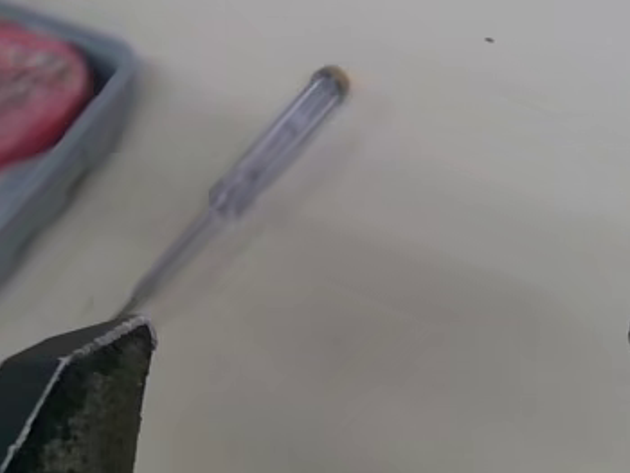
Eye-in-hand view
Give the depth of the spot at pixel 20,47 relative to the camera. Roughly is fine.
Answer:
23 cm from the camera.
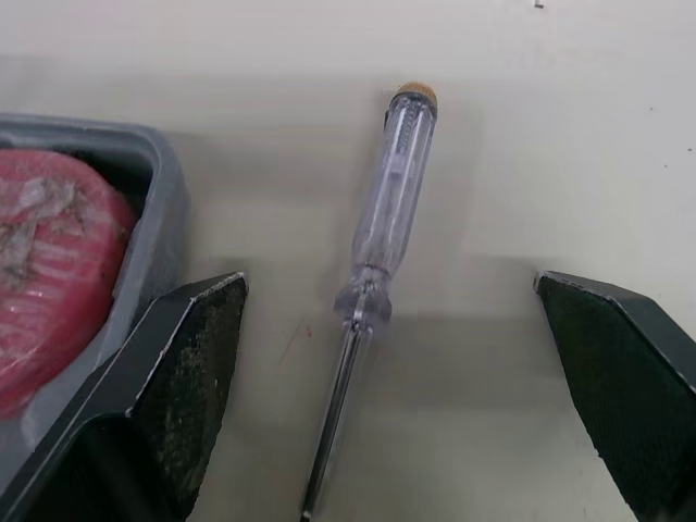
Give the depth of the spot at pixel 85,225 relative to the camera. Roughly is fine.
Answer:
9 cm from the camera.
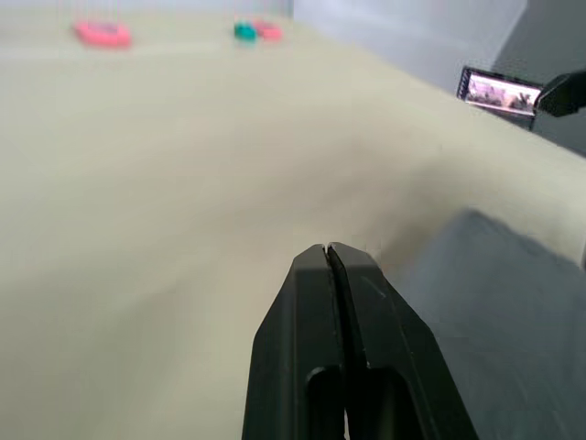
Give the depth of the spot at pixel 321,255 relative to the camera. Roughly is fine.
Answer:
8 cm from the camera.
